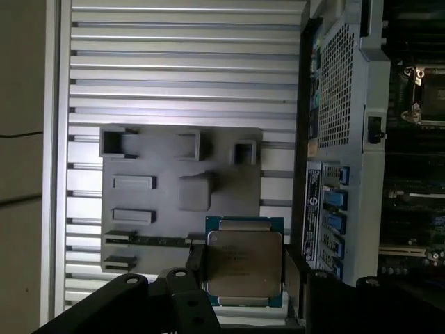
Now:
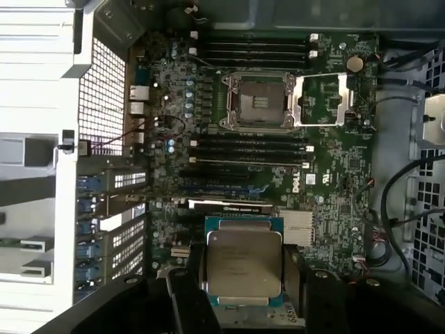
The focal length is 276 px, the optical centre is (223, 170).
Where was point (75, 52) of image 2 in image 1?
[361, 35]
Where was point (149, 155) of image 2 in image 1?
hidden
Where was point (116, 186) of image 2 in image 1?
hidden
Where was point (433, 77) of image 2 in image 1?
out of view
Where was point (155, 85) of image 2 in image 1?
hidden
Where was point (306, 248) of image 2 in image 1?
out of view
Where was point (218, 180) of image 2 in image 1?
[398, 174]
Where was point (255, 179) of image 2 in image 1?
[435, 173]
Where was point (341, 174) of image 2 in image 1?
out of view
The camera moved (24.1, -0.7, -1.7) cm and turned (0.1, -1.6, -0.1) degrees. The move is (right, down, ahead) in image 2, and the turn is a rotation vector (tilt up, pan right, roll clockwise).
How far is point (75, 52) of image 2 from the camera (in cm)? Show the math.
Match in image 1: (361, 35)
Lens distortion: small
With the camera's turn undone = (361, 35) rotated by (-0.1, 1.6, 0.1) degrees = (371, 34)
Shift in x = 371 - 75 = 296 px
Pixels from centre = 371 - 223 = 148 px
Depth = (focal length · move right - pixels from centre · move ahead) / shift = (276 · 24.1 - 148 · (-1.7)) / 296 = (6651.6 - (-251.6)) / 296 = 6903.2 / 296 = 23.3 cm
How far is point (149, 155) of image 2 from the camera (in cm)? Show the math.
Match in image 1: hidden, so can't triangulate
Depth ≈ 36.5 cm
